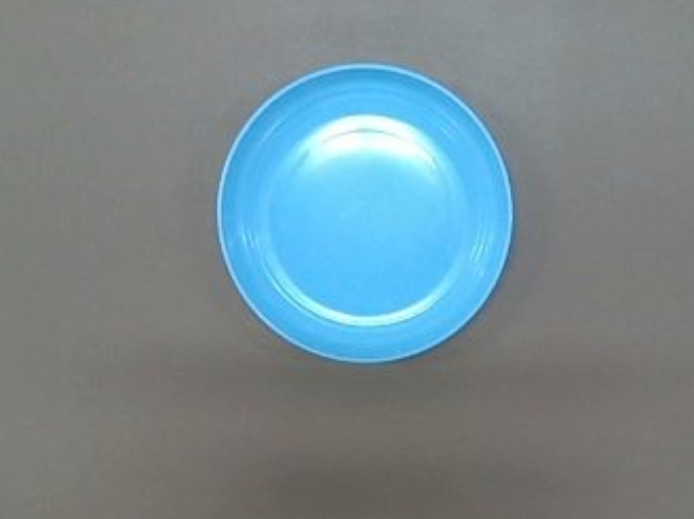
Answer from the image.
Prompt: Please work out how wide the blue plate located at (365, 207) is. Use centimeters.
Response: 19.7 centimeters

